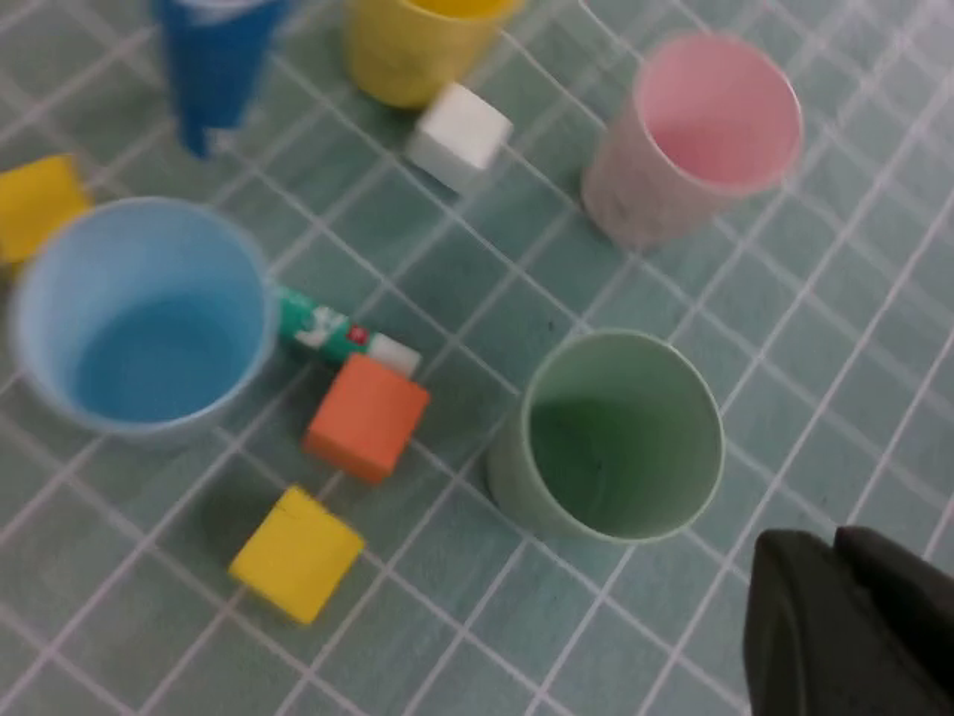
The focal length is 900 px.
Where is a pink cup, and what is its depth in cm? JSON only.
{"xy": [704, 137], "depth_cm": 42.7}
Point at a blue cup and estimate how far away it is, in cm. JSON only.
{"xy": [143, 324], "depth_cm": 36.4}
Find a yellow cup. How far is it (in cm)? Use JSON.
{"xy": [409, 48], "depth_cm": 38.7}
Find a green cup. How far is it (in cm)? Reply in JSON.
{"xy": [607, 451], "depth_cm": 39.7}
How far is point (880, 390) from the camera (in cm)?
47.0
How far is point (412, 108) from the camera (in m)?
0.441
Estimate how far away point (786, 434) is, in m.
0.445
